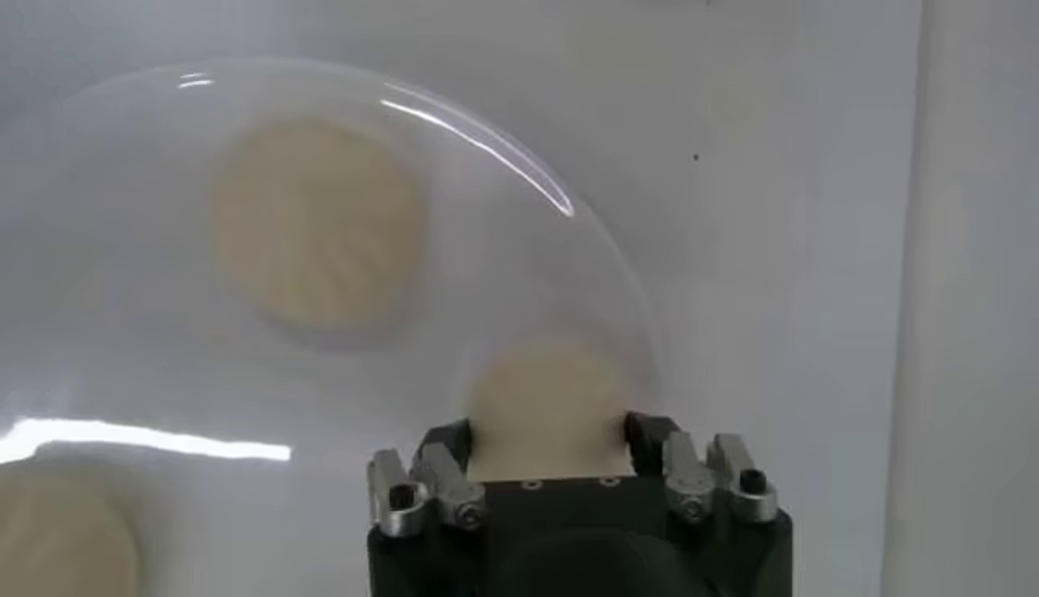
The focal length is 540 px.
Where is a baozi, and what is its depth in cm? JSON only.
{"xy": [317, 229], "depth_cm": 24.4}
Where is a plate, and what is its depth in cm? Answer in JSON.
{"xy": [489, 148], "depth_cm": 24.5}
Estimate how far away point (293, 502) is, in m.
0.245
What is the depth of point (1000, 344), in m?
0.346
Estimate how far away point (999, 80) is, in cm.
35.2
